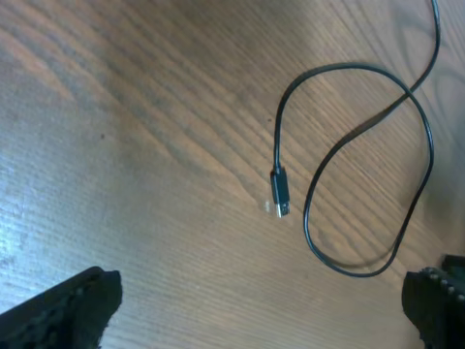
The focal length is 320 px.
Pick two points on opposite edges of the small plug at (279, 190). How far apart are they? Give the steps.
True size ≈ 4.4 cm
Opposite edges: (277, 170), (283, 215)
Apparent size = √((283 − 277)² + (215 − 170)²) = 45 px
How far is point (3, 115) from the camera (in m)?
0.183
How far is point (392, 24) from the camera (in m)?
0.330
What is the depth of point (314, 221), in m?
0.319
